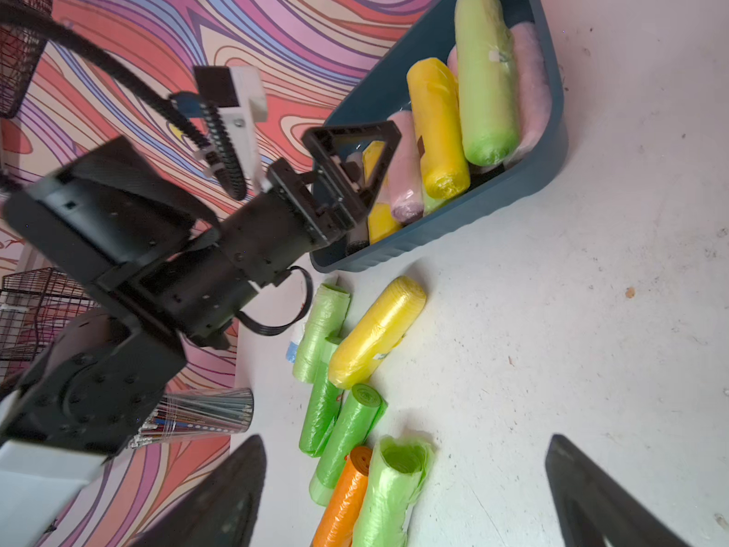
**Question:** In this photo, which way should my eyes move to go from the pale green roll near (486, 62) to the orange roll near (338, 534), right or left?
**Answer:** Left.

**Question:** Which way, right or left in the image, would the orange roll near (338, 534) be shoved if the pale green roll near (486, 62) were pushed straight into it?
**Answer:** Left.

